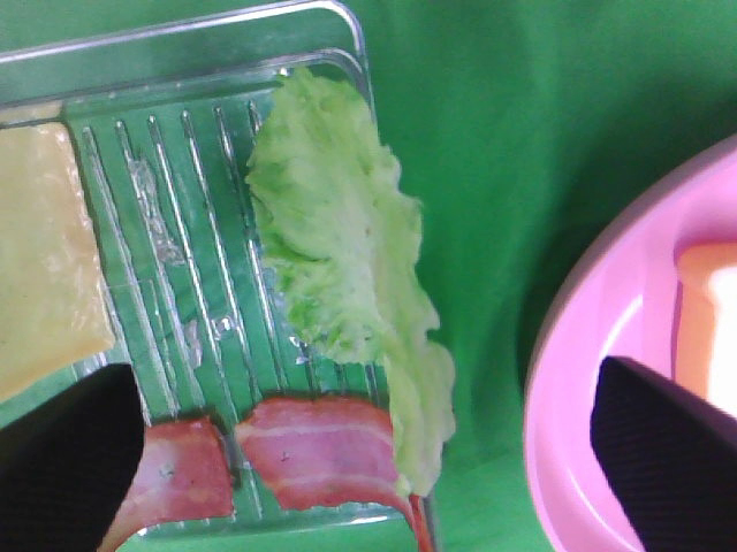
- The lettuce: how do the jaws need to move on all three axes to get there? No need to be exact.
- left 0.02 m; up 0.01 m; forward 0.08 m
- What's the distance to the on-edge bacon strip at (324, 451) from the camera position?
(a) 0.11 m (b) 0.79 m (c) 0.22 m (d) 0.42 m
- c
- Find the gripper displacement, left-right and up-down in the camera view, that aligns it with the on-edge bacon strip at (324, 451).
(a) left 0.01 m; up 0.08 m (b) left 0.01 m; down 0.08 m
- b
